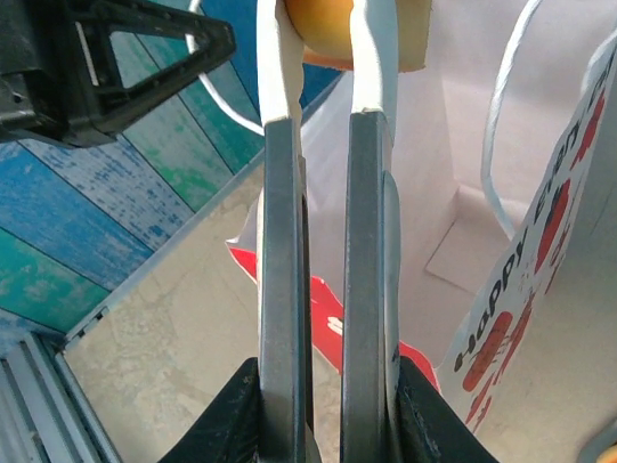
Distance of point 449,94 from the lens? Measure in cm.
It's 33.4 cm away.
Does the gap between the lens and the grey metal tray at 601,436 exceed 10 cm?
Yes.
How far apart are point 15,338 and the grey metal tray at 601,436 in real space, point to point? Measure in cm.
About 64.3 cm.
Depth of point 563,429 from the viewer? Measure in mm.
348 mm from the camera.
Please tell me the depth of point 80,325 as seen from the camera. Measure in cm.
62.3 cm, roughly.
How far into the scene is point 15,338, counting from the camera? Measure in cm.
I'd estimate 57.3 cm.
